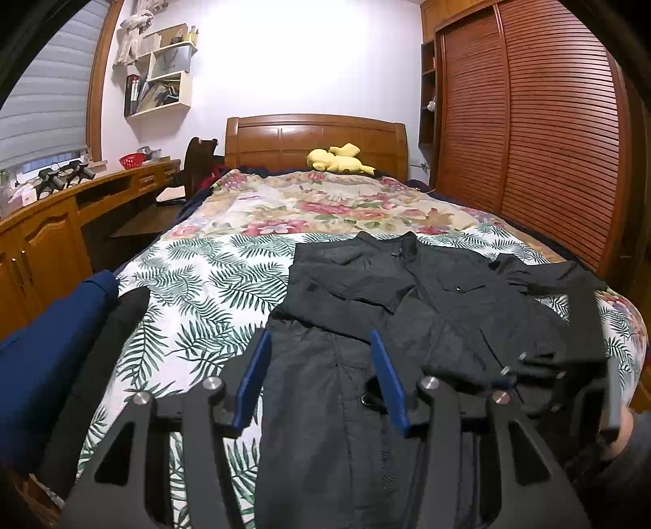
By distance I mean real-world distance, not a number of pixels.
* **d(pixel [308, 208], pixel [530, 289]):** 86.2 cm
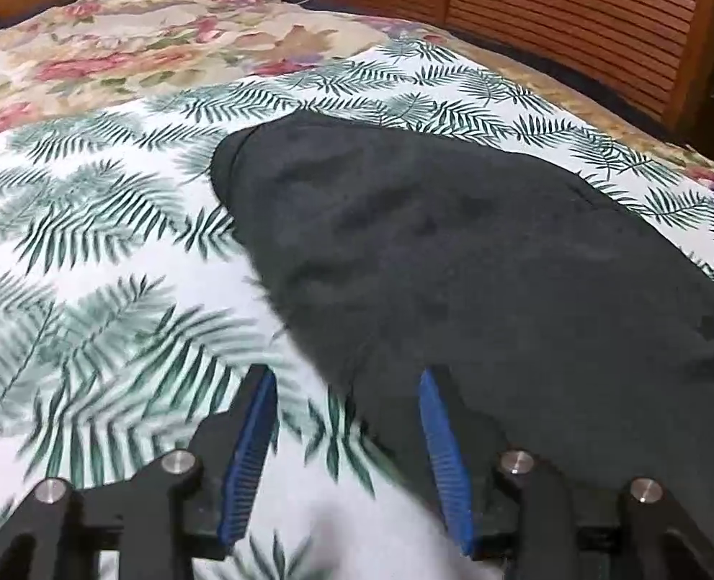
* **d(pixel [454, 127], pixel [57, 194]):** 46.1 cm
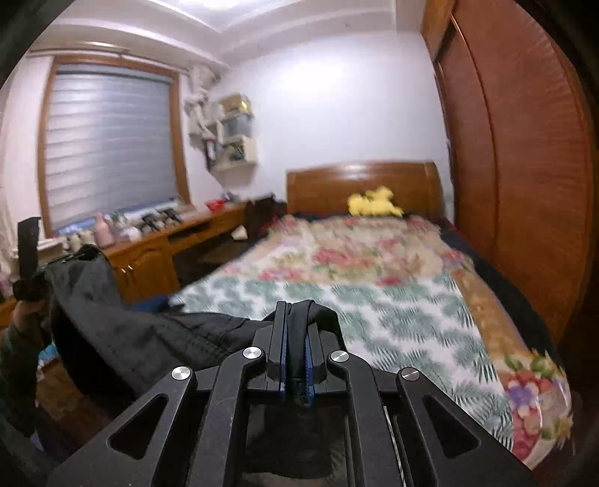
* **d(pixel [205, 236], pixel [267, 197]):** 62.4 cm
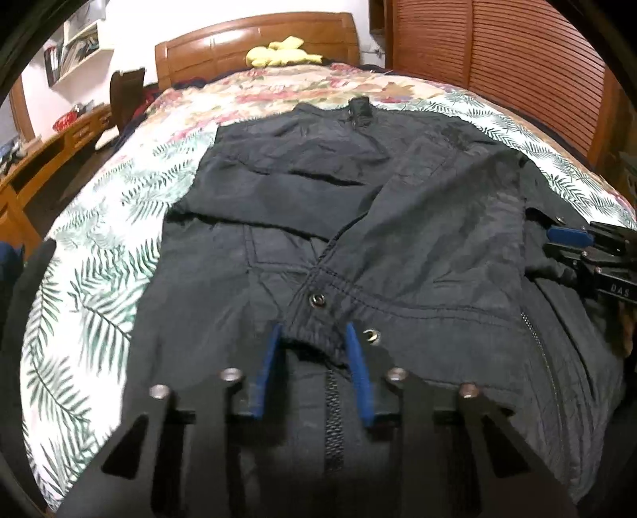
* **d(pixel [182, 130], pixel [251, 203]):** 56.7 cm
